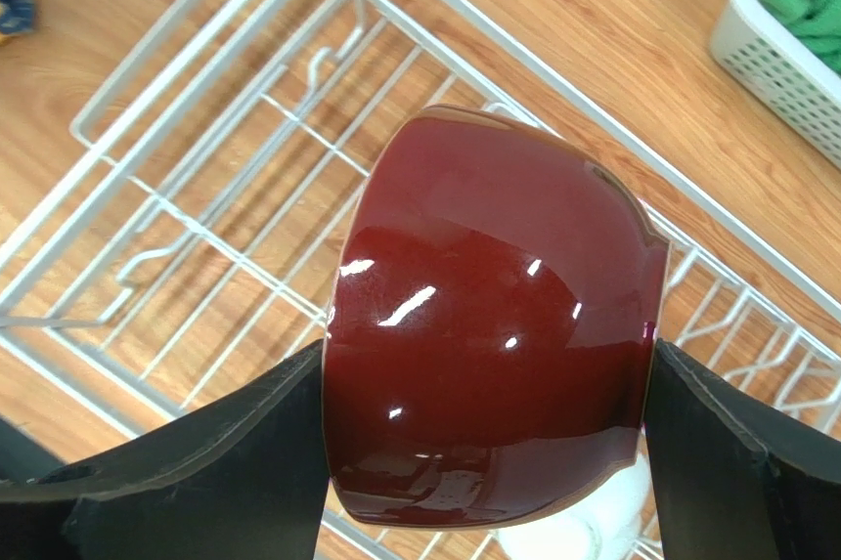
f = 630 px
From the image, the width of the dark red bowl is estimated at 6.8 cm.
